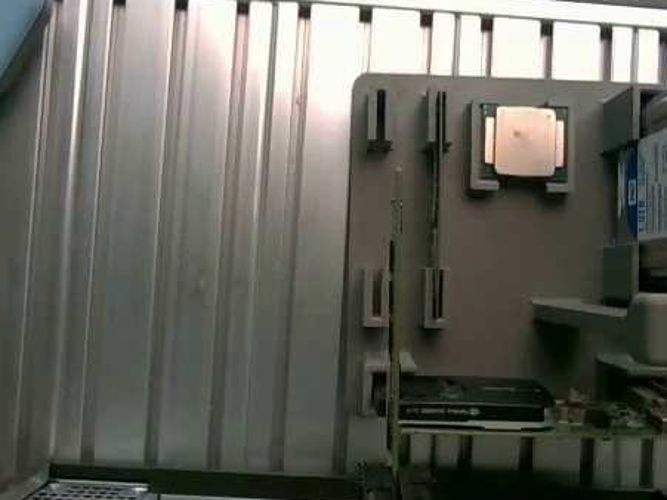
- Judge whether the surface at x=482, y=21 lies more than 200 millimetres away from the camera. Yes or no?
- Yes
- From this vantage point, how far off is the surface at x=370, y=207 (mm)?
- About 368 millimetres
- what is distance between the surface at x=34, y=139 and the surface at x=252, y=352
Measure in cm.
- About 19.4 centimetres
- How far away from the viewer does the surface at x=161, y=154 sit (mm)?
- About 378 millimetres
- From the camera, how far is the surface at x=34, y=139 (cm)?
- About 38.0 centimetres
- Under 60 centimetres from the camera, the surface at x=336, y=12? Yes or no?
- Yes
